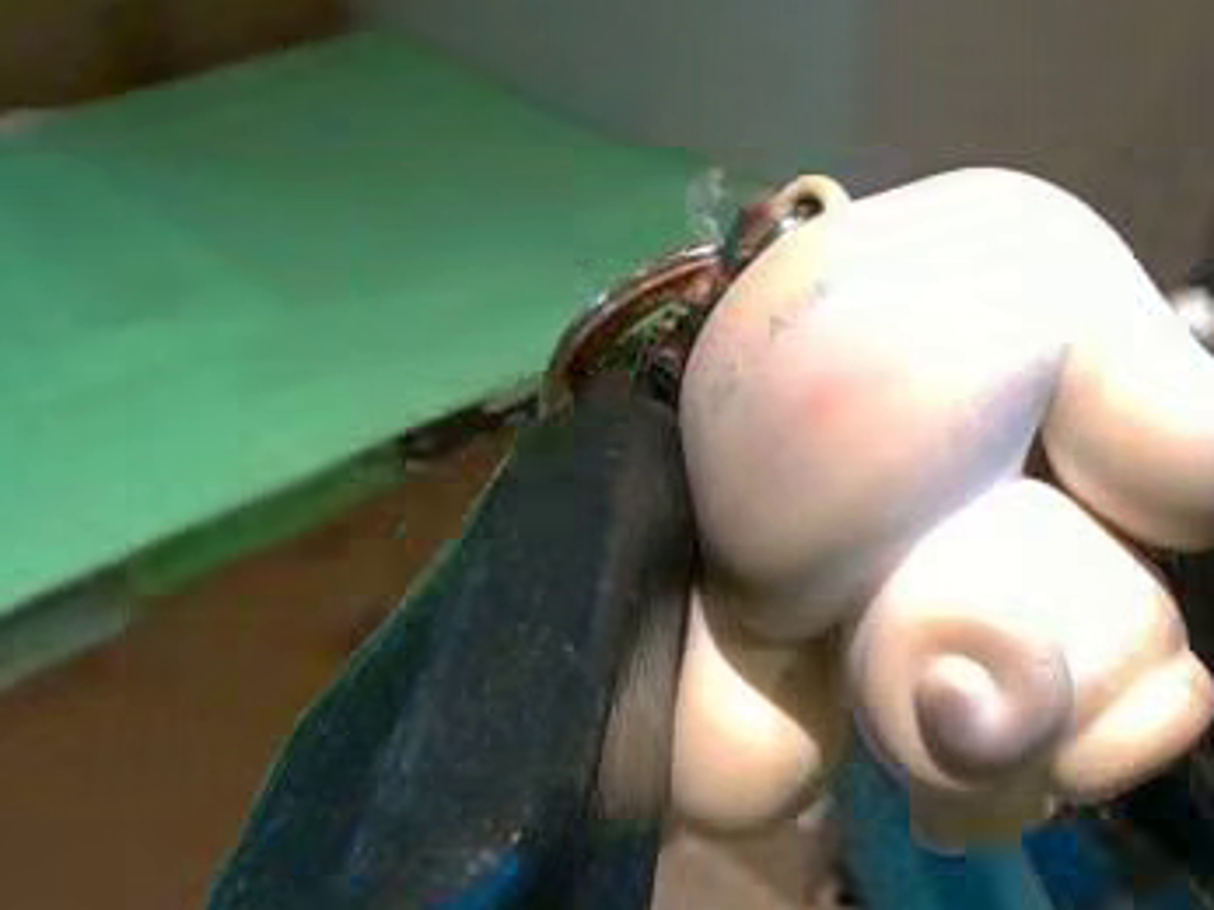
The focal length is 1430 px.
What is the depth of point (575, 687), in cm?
6.6
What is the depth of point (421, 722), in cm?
6.3
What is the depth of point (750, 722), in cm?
8.9
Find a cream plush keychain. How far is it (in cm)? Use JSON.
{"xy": [918, 579], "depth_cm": 8.1}
